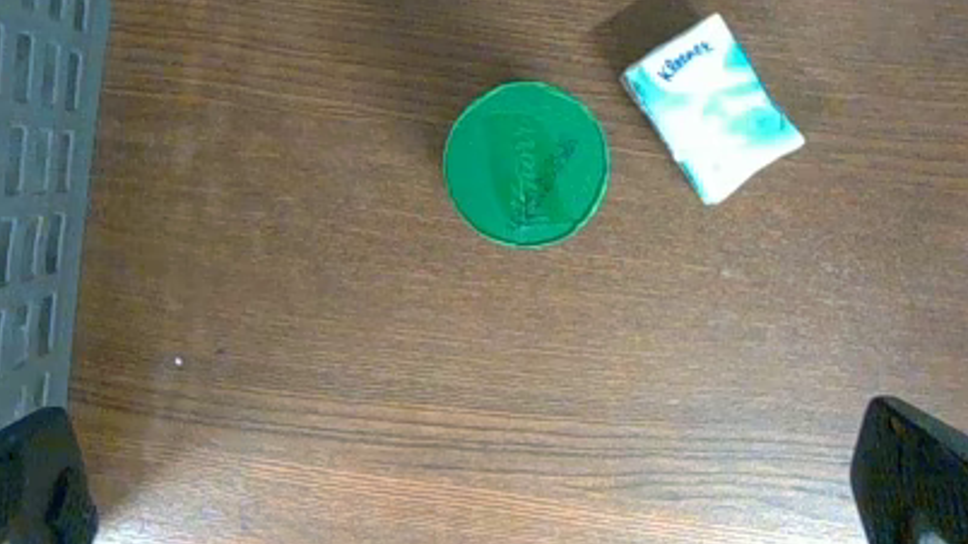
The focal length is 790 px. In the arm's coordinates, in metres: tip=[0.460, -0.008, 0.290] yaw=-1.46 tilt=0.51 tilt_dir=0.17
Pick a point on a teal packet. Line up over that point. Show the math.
Teal packet: pixel (694, 85)
Where the gripper would land: (490, 266)
Offset right in the image ≈ 0.093 m
Offset up in the image ≈ 0.088 m
Image right, in the arm's axes = (cos(yaw), sin(yaw)) = (cos(-1.46), sin(-1.46)) = (0.111, -0.994)
Image up, in the arm's axes = (-sin(yaw), cos(yaw)) = (0.994, 0.111)
Move = offset right · image right + offset up · image up = 0.093 · (0.111, -0.994) + 0.088 · (0.994, 0.111) = (0.098, -0.083) m
Target = tip + move = (0.460, -0.008) + (0.098, -0.083) = (0.558, -0.091) m
Distance to move = √(0.098² + (-0.083)²) = 0.128 m
Lined up before moving (within 0.02 m)? 0.128 ≥ 0.02, so no
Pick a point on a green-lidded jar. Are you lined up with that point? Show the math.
Green-lidded jar: pixel (528, 155)
Where the gripper would land: (490, 266)
Offset right in the image ≈ 0.015 m
Offset up in the image ≈ 0.051 m
Image right, in the arm's axes = (cos(yaw), sin(yaw)) = (cos(-1.46), sin(-1.46)) = (0.111, -0.994)
Image up, in the arm's axes = (-sin(yaw), cos(yaw)) = (0.994, 0.111)
Move = offset right · image right + offset up · image up = 0.015 · (0.111, -0.994) + 0.051 · (0.994, 0.111) = (0.052, -0.009) m
Target = tip + move = (0.460, -0.008) + (0.052, -0.009) = (0.512, -0.017) m
Distance to move = √(0.052² + (-0.009)²) = 0.053 m
Lined up (within 0.02 m)? 0.053 ≥ 0.02, so no
